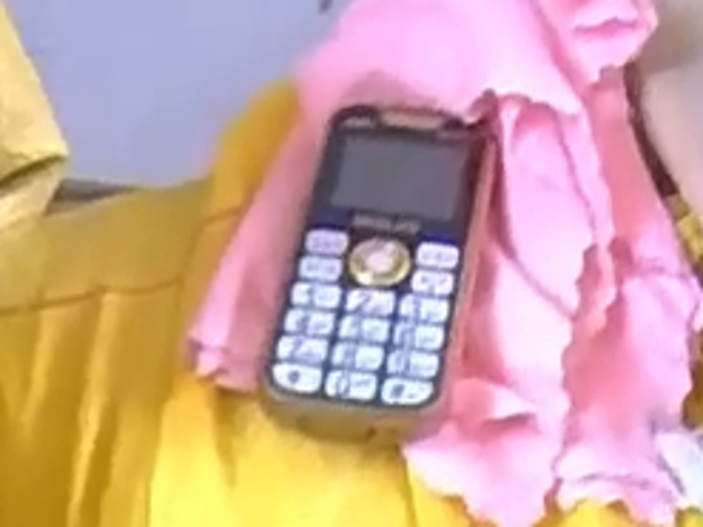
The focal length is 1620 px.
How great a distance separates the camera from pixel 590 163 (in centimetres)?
53.8

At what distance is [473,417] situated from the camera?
0.505 m

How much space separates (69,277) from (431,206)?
123 mm

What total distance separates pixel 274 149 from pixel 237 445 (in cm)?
13.5

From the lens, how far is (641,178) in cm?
56.4

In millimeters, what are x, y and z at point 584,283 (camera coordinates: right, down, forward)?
(78, 7, 540)

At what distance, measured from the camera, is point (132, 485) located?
501 mm

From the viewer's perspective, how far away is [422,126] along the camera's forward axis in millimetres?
564

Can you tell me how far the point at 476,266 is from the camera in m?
0.542

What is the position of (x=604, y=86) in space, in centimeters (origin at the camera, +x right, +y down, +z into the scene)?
(9.0, -6.3, 57.1)

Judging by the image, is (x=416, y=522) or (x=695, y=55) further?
(x=695, y=55)

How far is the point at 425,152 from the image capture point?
0.555 meters

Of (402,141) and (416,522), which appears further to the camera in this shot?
(402,141)

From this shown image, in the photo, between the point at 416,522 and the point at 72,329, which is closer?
the point at 416,522

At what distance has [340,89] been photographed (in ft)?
1.912

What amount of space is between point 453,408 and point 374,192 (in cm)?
8.5

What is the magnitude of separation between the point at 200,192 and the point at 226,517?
141 mm

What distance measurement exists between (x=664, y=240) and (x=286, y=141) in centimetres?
14.0

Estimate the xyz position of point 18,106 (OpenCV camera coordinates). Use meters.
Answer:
(-0.083, -0.040, 0.416)

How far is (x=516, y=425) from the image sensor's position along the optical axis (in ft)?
1.656

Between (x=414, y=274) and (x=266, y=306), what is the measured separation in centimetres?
5.0
